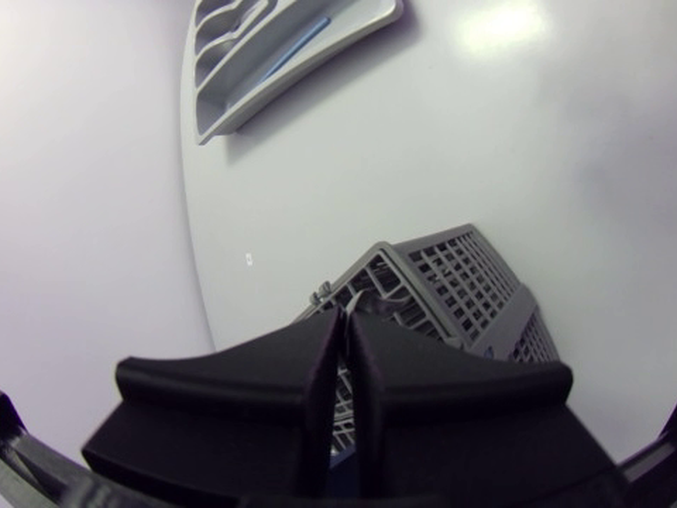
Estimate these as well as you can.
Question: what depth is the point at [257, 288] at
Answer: 19 inches.

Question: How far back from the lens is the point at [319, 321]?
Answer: 4 inches.

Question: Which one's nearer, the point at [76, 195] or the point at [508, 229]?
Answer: The point at [508, 229].

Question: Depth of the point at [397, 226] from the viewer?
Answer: 11 inches.

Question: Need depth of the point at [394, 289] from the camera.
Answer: 6 inches.

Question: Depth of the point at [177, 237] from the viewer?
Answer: 26 inches.

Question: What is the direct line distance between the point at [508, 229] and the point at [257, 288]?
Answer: 15 inches.

